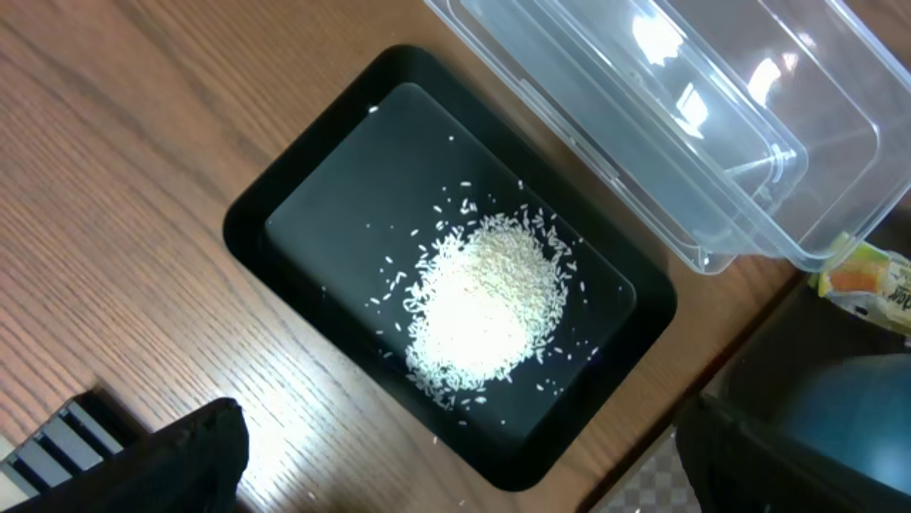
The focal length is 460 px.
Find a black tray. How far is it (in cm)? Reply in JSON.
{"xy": [406, 140], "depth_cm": 34.8}
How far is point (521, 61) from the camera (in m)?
0.353
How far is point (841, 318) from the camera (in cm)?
37.5
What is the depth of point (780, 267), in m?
0.376
